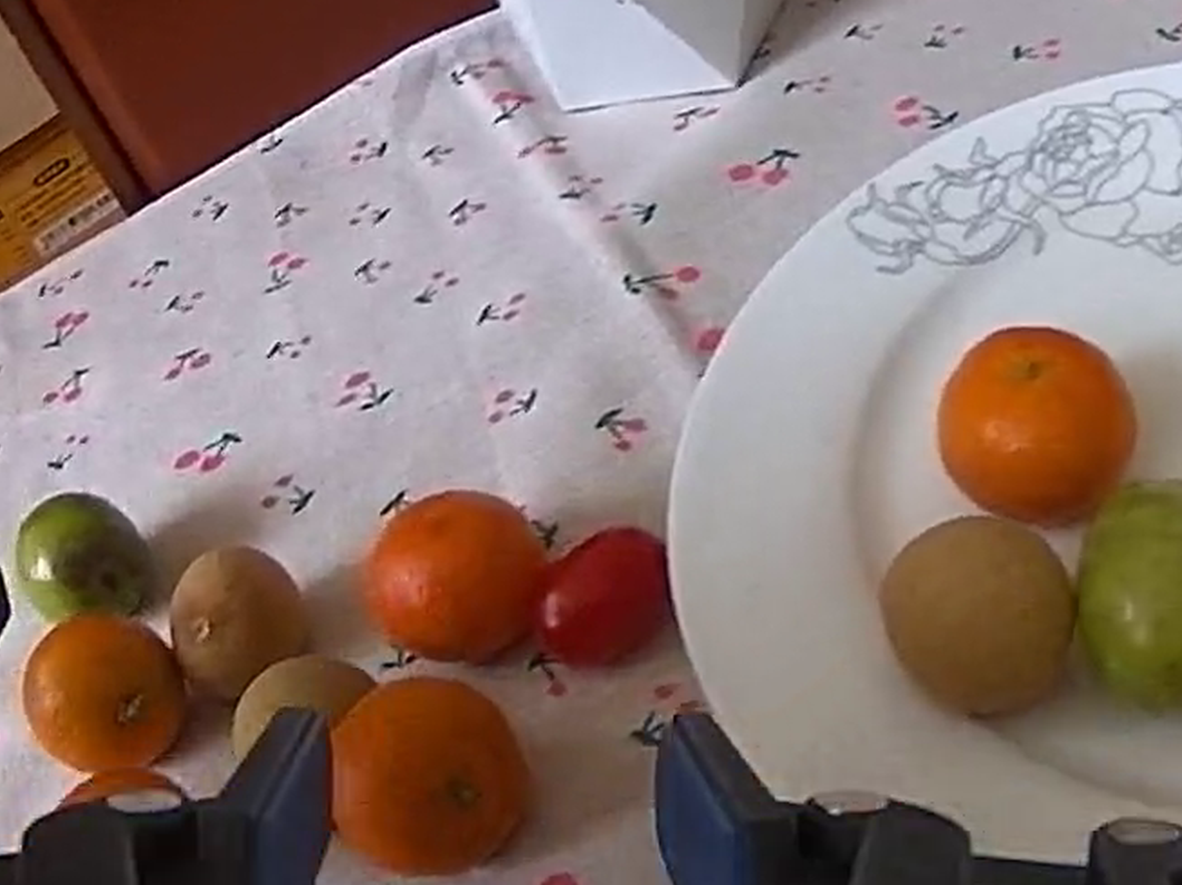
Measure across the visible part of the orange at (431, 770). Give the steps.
Real size ~ 3.1 cm
Edges: (431, 677), (431, 875)
Apparent size = 875 - 677 = 198 px
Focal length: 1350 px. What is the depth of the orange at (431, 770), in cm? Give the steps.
Depth = focal length * real size / apparent size = 1350 * 3.1 / 198 = 21.1 cm
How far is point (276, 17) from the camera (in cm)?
41.8
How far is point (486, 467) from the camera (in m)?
0.280
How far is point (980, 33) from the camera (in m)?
0.331
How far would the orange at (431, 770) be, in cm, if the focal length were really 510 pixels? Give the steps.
Depth = focal length * real size / apparent size = 510 * 3.1 / 198 = 8.0 cm
